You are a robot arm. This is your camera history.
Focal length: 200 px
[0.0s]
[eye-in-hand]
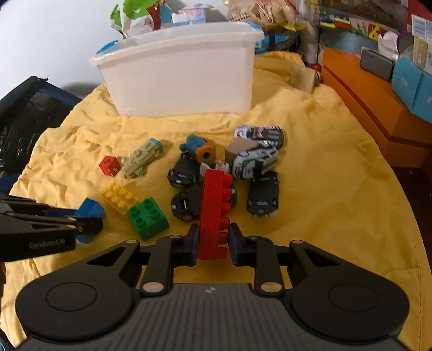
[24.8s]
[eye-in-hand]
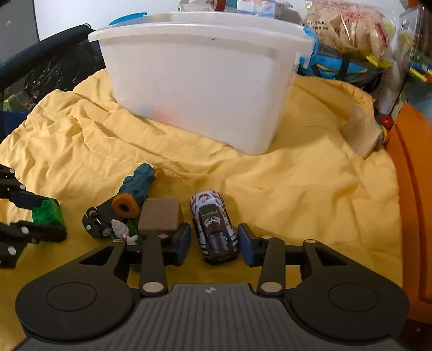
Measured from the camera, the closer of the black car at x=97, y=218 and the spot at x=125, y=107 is the black car at x=97, y=218.
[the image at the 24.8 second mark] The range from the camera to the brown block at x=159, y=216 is fourteen centimetres.
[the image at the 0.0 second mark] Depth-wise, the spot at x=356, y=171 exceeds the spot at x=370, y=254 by seven centimetres.
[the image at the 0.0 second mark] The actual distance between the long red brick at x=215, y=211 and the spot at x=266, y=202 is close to six centimetres.
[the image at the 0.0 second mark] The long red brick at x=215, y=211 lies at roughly fourteen centimetres from the camera.
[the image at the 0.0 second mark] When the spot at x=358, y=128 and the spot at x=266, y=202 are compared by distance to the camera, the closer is the spot at x=266, y=202.
